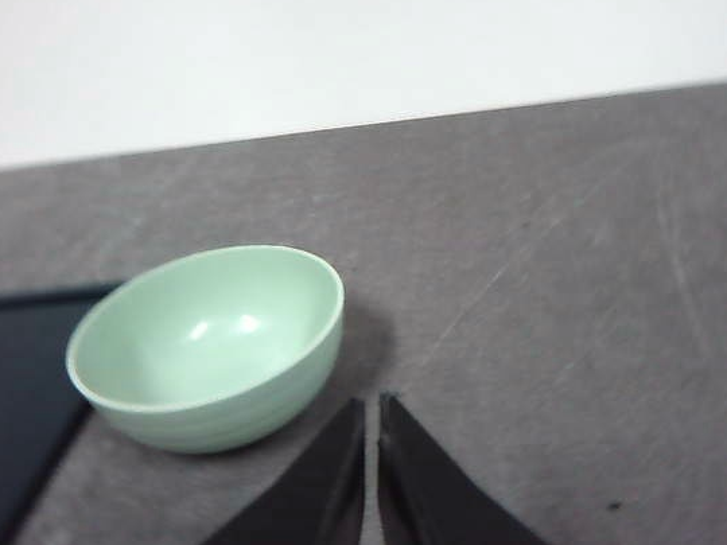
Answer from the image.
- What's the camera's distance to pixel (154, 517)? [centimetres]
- It's roughly 27.5 cm from the lens.
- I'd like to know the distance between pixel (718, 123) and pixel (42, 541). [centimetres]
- Somewhere around 61.3 cm.
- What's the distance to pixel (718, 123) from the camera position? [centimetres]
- About 56.6 cm.
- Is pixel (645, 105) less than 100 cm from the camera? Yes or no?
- Yes
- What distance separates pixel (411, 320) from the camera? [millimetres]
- Somewhere near 373 mm.
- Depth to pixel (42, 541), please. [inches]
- Maybe 10.7 in.
